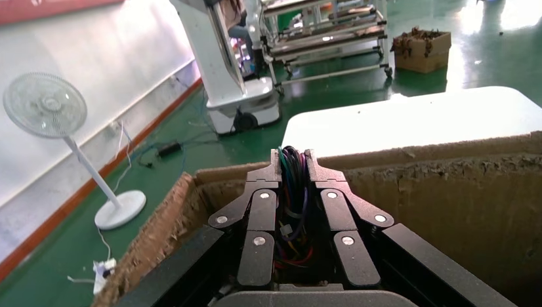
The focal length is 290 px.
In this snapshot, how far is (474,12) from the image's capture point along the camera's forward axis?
3.623 meters

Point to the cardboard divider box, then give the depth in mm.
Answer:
(451, 164), 162 mm

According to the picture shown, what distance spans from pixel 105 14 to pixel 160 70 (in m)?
0.887

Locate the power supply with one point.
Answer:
(293, 193)

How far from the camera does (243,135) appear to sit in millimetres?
2532

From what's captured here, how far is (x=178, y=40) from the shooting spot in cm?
403.2

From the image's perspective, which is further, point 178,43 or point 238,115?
point 178,43

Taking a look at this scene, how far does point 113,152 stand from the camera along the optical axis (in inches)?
107.94

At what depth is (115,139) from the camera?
108.95 inches

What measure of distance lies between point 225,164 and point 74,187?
1257mm

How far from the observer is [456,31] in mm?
3271

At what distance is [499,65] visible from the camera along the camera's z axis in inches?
93.54

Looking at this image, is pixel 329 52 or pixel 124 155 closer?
pixel 124 155

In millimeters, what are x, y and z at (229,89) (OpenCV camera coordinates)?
(-346, -531, 2389)

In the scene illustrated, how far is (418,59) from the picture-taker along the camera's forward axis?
2602mm

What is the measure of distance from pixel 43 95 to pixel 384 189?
6.108 ft

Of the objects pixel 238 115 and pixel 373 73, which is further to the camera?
pixel 373 73

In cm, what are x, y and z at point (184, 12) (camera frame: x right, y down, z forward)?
(-62.2, -101.2, 205.4)

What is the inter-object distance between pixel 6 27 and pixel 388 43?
11.717 feet
